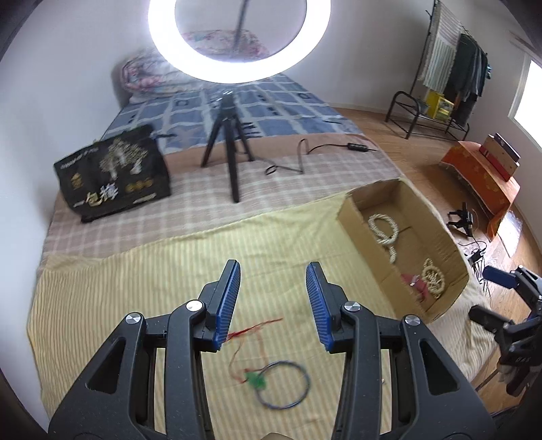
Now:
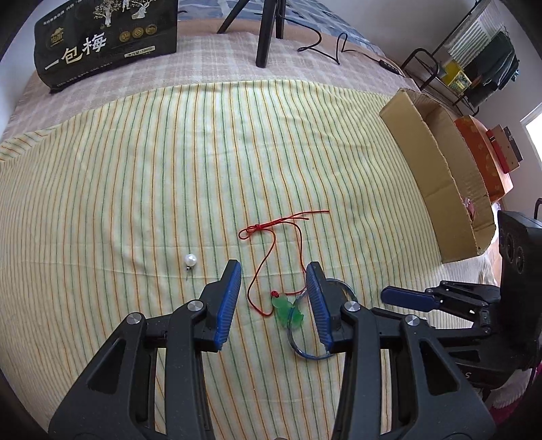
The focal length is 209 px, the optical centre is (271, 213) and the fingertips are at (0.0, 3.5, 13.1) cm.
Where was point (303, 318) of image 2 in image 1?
[266, 383]
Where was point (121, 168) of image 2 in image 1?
[151, 299]
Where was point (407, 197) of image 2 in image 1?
[358, 290]
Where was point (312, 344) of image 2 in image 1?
[275, 399]
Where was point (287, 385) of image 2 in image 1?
[260, 424]
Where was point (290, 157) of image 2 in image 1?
[255, 286]
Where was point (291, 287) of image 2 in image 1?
[257, 366]
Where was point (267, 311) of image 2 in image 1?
[243, 379]
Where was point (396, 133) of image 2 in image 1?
[351, 233]
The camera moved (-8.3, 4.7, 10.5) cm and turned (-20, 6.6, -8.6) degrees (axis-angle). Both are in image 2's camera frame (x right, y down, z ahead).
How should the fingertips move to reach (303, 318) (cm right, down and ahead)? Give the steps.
Match in image 1: (266, 383)
Lens distortion: too large to triangulate
Depth ≈ 14.7 cm
Right of the camera ≈ 2.5 cm
Down from the camera ≈ 8.2 cm
Offset = (right, down, depth) - fingertips = (2.5, 8.2, 14.7) - (0.0, 3.5, 13.1) = (2.5, 4.7, 1.6) cm
Is that point where the fingertips would close? no
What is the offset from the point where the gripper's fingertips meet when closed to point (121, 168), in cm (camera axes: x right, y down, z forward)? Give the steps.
Match in image 1: (151, 299)
Lens distortion: too large to triangulate
Depth ≈ 14.4 cm
Right of the camera ≈ -13.1 cm
Down from the camera ≈ -3.9 cm
Offset = (right, down, depth) - fingertips = (-13.1, -3.9, 14.4) - (0.0, 3.5, 13.1) = (-13.1, -7.4, 1.3) cm
Is that point where the fingertips would close? no
